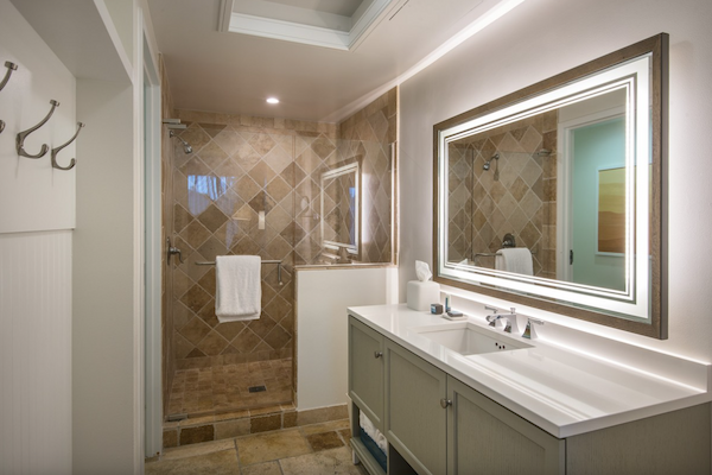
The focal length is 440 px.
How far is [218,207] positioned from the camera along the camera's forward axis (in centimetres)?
288

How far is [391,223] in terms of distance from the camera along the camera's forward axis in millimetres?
3078

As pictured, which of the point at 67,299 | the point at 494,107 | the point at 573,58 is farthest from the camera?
the point at 494,107

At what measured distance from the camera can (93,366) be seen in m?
1.45

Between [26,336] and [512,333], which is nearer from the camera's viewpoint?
[26,336]

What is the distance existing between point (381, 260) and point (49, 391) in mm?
2127

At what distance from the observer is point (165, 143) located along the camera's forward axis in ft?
8.68

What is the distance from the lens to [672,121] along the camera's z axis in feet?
4.33

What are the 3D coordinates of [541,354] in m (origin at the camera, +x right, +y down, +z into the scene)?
(0.67, 0.42, 1.59)

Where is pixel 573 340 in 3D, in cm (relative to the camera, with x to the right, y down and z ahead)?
(80, 38, 162)

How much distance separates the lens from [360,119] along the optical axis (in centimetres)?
367

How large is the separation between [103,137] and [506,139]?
162cm

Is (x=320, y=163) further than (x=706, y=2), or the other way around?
(x=320, y=163)

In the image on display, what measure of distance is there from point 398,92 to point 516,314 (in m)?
1.79

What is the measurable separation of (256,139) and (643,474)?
2.59m

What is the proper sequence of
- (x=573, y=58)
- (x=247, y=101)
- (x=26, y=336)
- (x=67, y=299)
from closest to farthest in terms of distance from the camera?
(x=26, y=336)
(x=67, y=299)
(x=573, y=58)
(x=247, y=101)

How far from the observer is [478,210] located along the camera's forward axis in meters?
2.23

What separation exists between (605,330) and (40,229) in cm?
175

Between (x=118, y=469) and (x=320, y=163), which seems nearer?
(x=118, y=469)

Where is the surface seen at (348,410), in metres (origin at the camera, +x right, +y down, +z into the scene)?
(-0.05, 1.13, 2.90)

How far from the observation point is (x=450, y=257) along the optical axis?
7.99ft

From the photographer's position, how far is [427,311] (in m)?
2.36

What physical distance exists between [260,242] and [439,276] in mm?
1192
